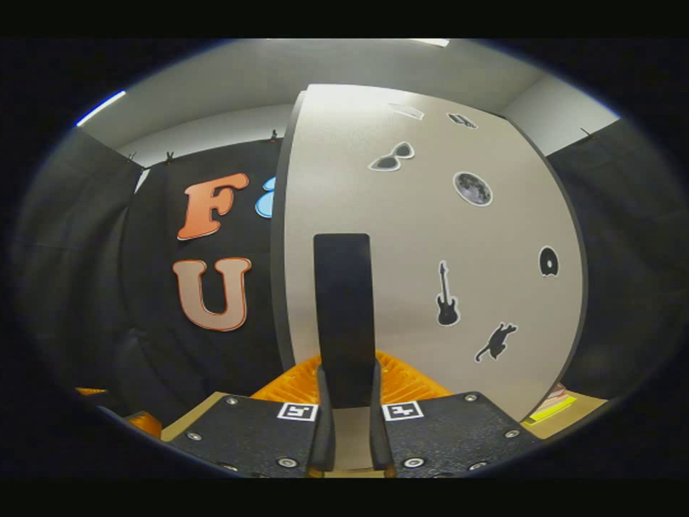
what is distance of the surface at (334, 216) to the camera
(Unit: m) 0.159
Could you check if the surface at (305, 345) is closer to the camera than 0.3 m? Yes
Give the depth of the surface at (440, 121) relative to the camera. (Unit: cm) 19.8
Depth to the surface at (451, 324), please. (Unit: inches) 5.9
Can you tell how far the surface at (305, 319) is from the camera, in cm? 14.2
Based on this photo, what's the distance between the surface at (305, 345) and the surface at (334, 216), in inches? 4.0
